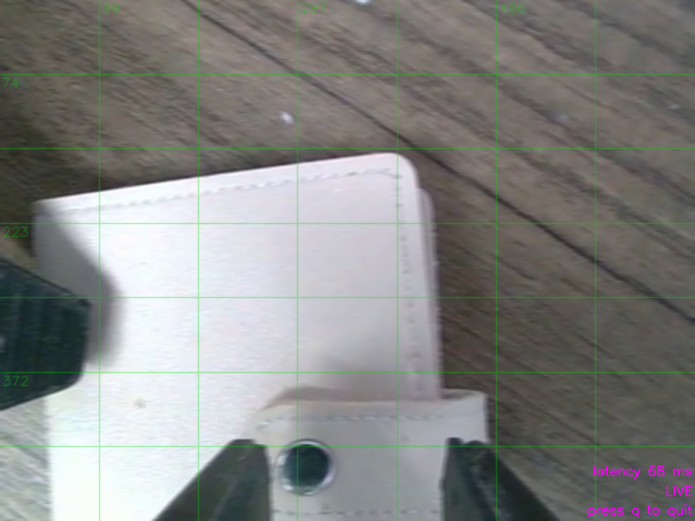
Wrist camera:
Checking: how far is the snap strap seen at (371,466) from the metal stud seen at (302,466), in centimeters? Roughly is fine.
about 1 cm
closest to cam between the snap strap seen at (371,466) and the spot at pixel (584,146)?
the snap strap seen at (371,466)
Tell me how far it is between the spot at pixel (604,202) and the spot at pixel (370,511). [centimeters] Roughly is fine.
about 8 cm
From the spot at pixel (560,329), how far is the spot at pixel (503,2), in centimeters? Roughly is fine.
about 7 cm
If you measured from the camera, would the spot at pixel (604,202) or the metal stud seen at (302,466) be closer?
the metal stud seen at (302,466)
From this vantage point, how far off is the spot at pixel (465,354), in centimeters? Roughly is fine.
about 13 cm
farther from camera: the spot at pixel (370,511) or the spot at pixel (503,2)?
the spot at pixel (503,2)
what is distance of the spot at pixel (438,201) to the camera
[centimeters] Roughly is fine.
about 13 cm
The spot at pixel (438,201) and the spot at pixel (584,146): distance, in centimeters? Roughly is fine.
about 3 cm
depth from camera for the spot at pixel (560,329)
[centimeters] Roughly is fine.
about 13 cm
